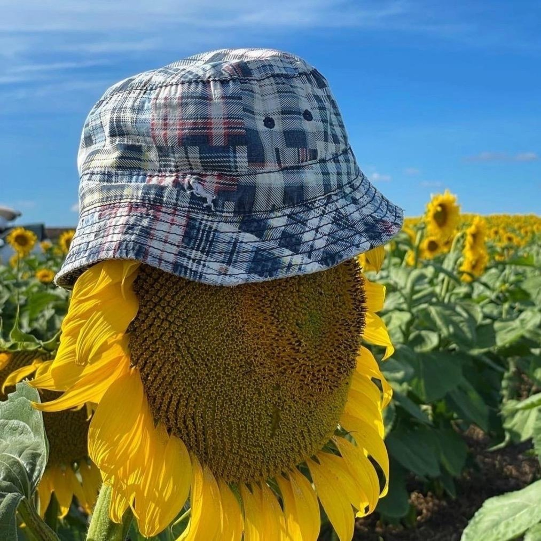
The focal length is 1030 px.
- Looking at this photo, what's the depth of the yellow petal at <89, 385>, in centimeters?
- That's 83.2 centimeters.
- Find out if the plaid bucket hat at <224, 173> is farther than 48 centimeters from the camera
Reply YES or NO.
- YES.
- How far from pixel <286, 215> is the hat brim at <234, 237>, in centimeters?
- Roughly 5.0 centimeters in a straight line.
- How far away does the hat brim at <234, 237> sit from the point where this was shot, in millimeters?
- The camera is 807 millimeters from the hat brim at <234, 237>.
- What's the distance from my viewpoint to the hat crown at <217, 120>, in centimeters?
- It's 80.4 centimeters away.
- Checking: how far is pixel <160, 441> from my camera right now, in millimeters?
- Estimated at 830 millimeters.
